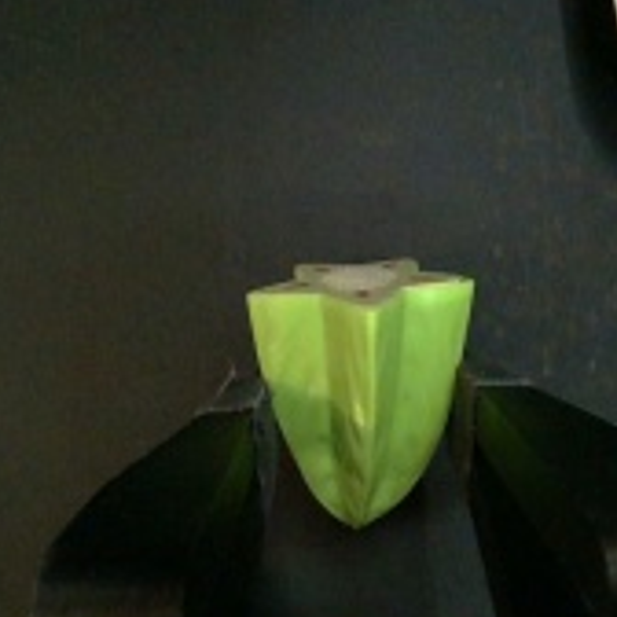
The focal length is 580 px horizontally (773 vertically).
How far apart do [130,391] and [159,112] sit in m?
0.066

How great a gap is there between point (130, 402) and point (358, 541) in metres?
0.075

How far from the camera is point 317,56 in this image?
183 mm

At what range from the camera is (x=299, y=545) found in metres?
0.170

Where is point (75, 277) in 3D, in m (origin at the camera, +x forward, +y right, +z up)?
(0.180, -0.072, 0.007)

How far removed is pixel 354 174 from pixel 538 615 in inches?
4.33

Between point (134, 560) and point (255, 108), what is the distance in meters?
0.131

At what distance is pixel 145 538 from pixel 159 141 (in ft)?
0.414

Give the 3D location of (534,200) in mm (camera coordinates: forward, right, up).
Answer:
(176, 70, 25)

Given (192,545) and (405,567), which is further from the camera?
(405,567)

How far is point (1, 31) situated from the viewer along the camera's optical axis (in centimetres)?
18.9

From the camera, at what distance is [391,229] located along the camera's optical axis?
0.177 meters

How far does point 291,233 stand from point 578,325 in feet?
0.294

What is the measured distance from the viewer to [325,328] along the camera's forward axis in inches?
4.34

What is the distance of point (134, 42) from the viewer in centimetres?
18.7

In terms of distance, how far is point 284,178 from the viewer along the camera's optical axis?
0.180 metres

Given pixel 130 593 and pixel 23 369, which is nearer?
pixel 130 593

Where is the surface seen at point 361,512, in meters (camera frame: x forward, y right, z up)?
(0.115, 0.011, -0.031)

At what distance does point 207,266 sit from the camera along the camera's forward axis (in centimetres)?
17.8

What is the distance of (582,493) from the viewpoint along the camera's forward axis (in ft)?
0.256

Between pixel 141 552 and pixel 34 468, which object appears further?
pixel 34 468
